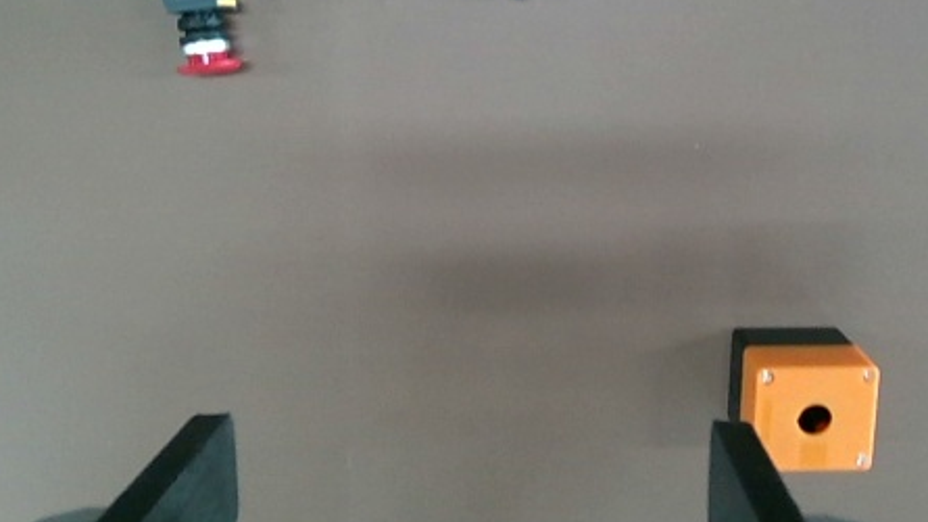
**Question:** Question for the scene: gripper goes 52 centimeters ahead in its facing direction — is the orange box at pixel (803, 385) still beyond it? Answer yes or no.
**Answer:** no

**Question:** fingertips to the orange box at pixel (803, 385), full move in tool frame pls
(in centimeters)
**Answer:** right by 18 centimeters, then down by 13 centimeters, then forward by 32 centimeters

